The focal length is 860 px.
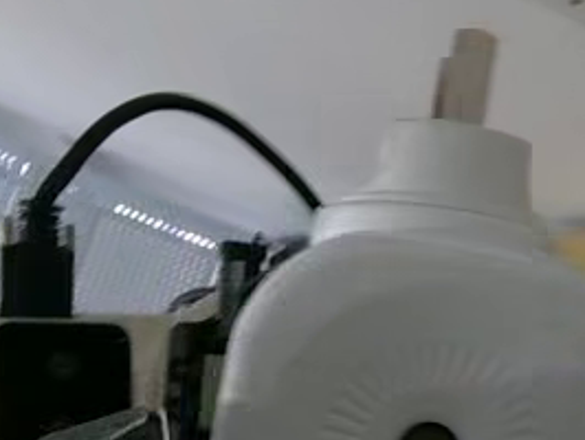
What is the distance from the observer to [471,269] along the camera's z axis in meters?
0.104

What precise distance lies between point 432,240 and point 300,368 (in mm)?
22

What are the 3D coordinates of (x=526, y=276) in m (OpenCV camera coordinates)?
(0.029, 0.007, 0.103)

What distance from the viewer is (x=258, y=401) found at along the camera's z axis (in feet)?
0.344

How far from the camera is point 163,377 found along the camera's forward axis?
0.235 metres

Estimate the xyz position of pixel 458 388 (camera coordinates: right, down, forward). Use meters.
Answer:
(0.020, 0.021, 0.103)

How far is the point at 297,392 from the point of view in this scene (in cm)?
10.4

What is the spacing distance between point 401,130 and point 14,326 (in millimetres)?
129

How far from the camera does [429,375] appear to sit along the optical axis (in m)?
0.104

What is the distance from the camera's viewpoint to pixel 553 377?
10.2cm

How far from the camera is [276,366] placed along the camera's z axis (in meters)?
0.105

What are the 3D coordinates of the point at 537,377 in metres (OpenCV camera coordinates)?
(0.030, 0.019, 0.102)

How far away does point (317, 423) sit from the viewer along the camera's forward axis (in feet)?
0.343

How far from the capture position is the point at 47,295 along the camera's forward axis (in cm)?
24.5
